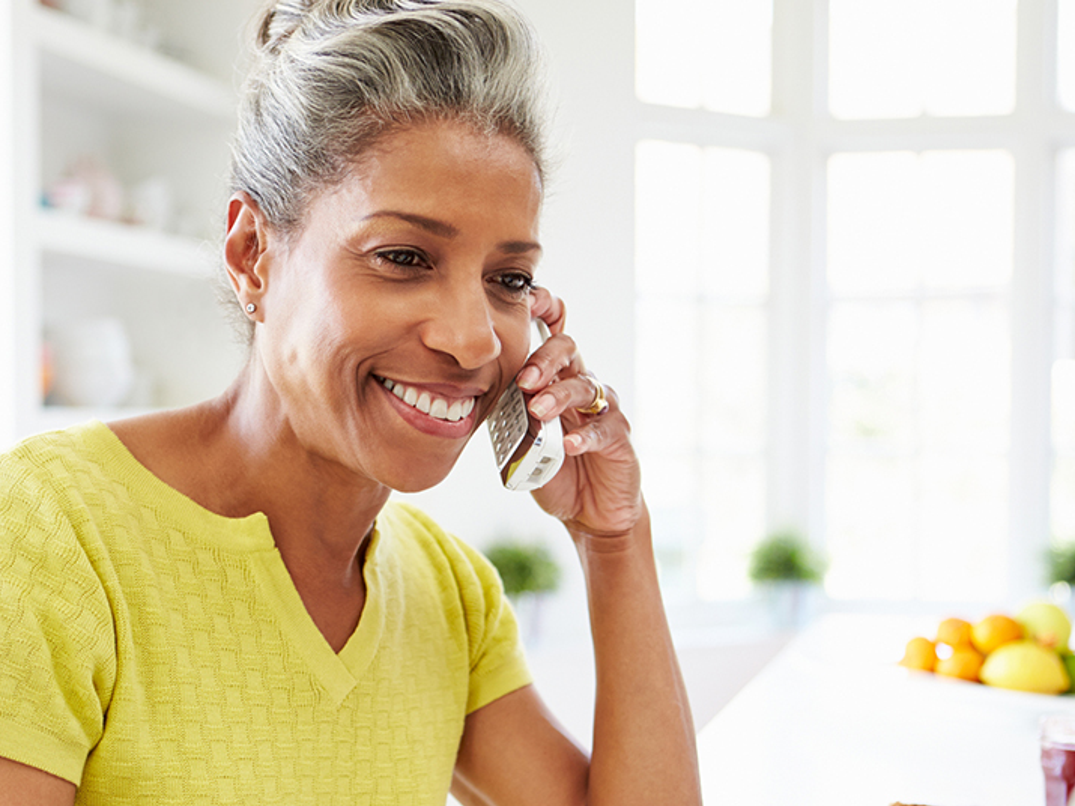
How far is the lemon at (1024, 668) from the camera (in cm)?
195.5
